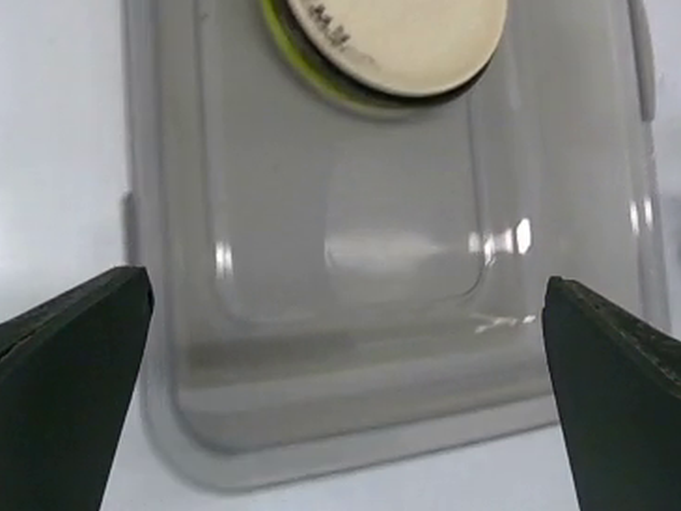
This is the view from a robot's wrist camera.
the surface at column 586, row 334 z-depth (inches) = 4.6
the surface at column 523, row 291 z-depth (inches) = 19.5
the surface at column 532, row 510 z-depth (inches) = 19.1
